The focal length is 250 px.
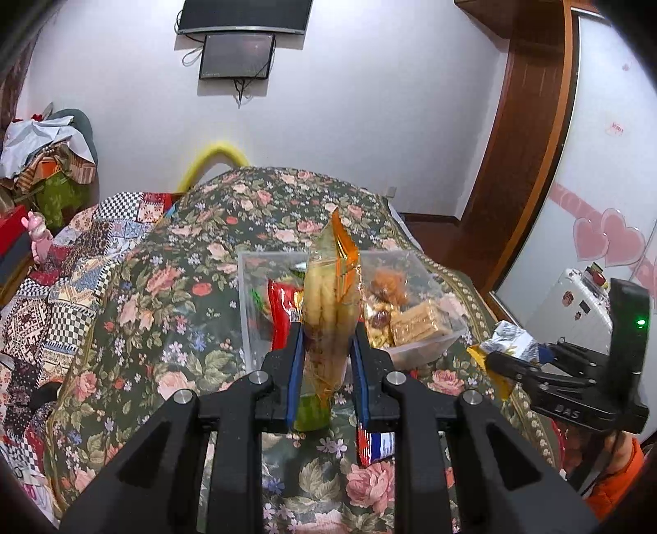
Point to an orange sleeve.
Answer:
(616, 481)

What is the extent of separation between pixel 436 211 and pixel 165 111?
233.2 centimetres

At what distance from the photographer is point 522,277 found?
109.1 centimetres

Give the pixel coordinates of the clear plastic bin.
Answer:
[246,313]

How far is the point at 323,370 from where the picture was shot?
0.374 ft

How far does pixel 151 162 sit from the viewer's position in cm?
117.9

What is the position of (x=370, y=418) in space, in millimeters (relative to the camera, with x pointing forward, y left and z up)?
(62, -12, -44)

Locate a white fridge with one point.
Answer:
(583, 299)

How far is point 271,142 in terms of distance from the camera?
140.6 centimetres

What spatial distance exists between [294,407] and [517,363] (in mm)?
191

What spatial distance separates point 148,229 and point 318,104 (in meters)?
1.195

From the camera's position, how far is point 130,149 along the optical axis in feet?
3.494

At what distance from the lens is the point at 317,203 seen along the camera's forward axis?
2.330ft

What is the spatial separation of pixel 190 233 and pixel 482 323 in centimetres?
61.2

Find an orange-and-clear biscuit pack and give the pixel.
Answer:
(331, 304)

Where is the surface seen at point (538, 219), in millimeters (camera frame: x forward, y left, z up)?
(969, -1102, 244)

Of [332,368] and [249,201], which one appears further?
[249,201]

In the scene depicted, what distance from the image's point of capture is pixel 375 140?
160.1 cm

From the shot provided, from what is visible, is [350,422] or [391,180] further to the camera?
[391,180]

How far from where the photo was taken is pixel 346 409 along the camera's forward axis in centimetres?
24.0

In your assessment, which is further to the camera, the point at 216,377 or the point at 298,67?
the point at 298,67
